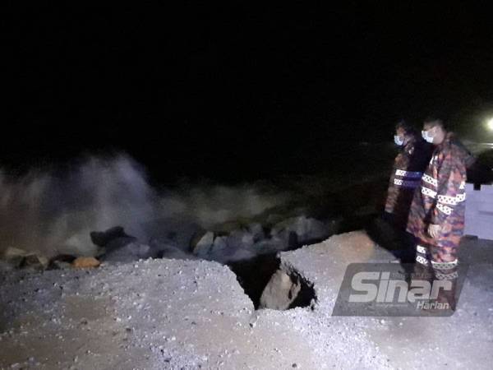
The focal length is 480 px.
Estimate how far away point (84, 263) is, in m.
6.066
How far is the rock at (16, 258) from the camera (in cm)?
631.2
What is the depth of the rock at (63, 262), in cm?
599.4
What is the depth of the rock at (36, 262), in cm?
611.7
